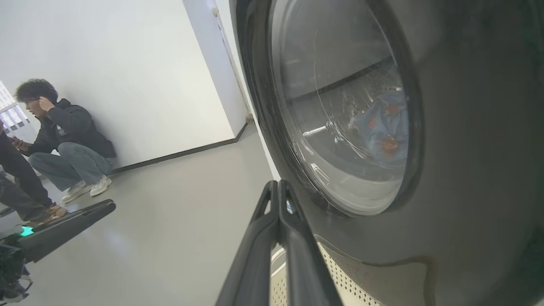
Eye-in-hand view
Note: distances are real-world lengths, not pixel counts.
Pixel (288, 42) and pixel (371, 114): distance?
20.2 cm
How far into the scene is pixel (342, 128), counting from the camera?
42.4 cm
How far away from the viewer does pixel (361, 165) sit?
38.2 cm
Is pixel (288, 42) nearer the camera than pixel (268, 124), or is it the reverse?
Pixel (288, 42)
I'd like to know the distance between pixel (284, 61) and pixel (268, 124).
13.0 cm
How far from the camera would you say pixel (371, 114) is?
39.2 cm
I'd like to know the distance between pixel (342, 128) and pixel (275, 123).
13.8 cm
Tell me the distance between the camera and pixel (284, 61).
37.3 cm
